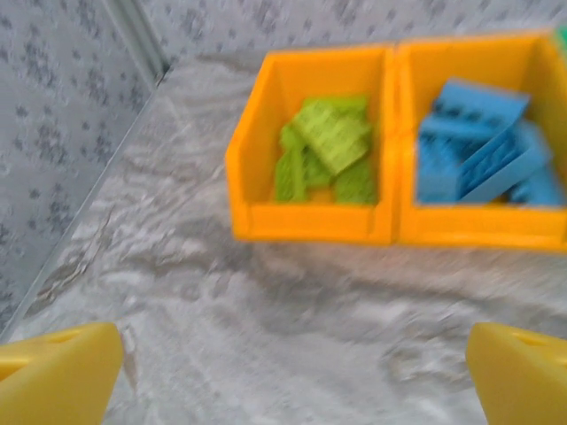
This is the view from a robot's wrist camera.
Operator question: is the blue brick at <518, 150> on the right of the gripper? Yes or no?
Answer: Yes.
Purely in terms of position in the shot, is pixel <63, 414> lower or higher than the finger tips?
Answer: Lower.
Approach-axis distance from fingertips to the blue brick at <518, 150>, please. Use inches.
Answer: 6.4 in.
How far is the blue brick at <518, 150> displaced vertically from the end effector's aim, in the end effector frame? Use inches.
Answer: Up 0.4 in.
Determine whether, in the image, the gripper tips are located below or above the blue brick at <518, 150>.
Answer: Below.
